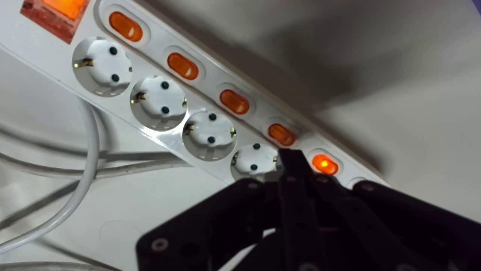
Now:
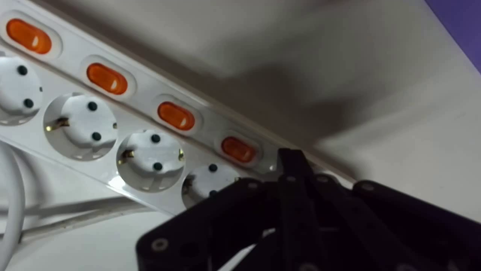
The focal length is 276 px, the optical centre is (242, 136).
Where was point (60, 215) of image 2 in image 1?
[123, 161]
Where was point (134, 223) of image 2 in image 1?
[181, 175]
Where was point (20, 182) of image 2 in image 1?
[97, 132]
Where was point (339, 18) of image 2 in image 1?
[386, 15]
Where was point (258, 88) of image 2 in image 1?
[300, 73]
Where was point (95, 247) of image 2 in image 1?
[147, 190]
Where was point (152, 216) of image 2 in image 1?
[195, 172]
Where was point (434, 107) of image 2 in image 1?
[464, 107]
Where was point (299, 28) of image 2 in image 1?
[345, 21]
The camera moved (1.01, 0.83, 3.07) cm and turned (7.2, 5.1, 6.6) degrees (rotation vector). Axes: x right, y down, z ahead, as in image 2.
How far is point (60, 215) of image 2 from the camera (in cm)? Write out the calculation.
Same point in image 1: (123, 161)
Lens distortion: small
With the camera's turn undone = (123, 161) rotated by (-7.2, -5.1, -6.6) degrees = (95, 214)
Disparity in x = 95 - 60 = 35 px
Pixels from centre = 95 - 242 = -147 px
Depth = (focal length × move right - pixels from centre × move ahead) / disparity = (276 × 1.01 - (-147) × 3.07) / 35 = (278.76 - (-451.29)) / 35 = 730.05 / 35 = 20.9 cm
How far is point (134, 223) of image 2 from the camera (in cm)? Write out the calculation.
Same point in image 1: (181, 175)
Lens distortion: small
With the camera's turn undone = (181, 175) rotated by (-7.2, -5.1, -6.6) degrees = (160, 221)
Disparity in x = 160 - 134 = 26 px
Pixels from centre = 160 - 242 = -82 px
Depth = (focal length × move right - pixels from centre × move ahead) / disparity = (276 × 1.01 - (-82) × 3.07) / 26 = (278.76 - (-251.74)) / 26 = 530.5 / 26 = 20.4 cm
